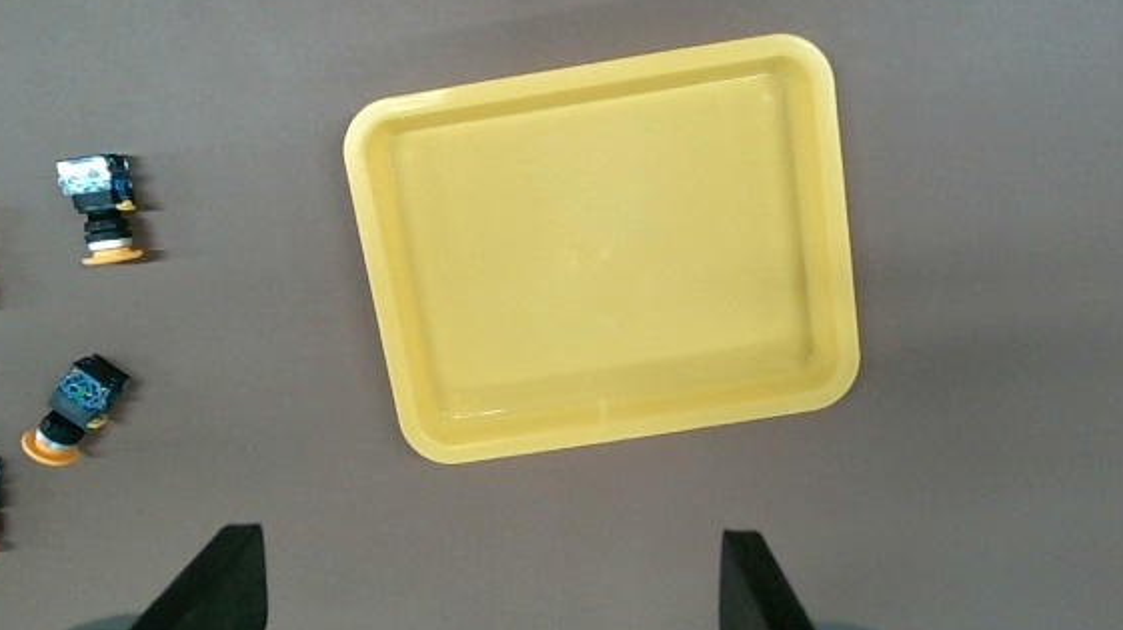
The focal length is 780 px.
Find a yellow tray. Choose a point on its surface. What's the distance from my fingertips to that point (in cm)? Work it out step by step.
Where the fingertips would meet: at (502, 549), depth ≈ 16.4 cm
Yellow tray: at (609, 249), depth ≈ 56.2 cm
Forward = object depth - fingertip depth = 56.2 - 16.4 = 39.8 cm
Right of the fingertips ≈ 5.1 cm
Down from the fingertips ≈ -7.3 cm
Straight-line distance = sqrt(forward^2 + right^2 + down^2) = sqrt(39.8^2 + 5.1^2 + (-7.3)^2) = 40.8 cm
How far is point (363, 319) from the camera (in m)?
0.575
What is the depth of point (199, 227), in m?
0.565
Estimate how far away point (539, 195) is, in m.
0.556
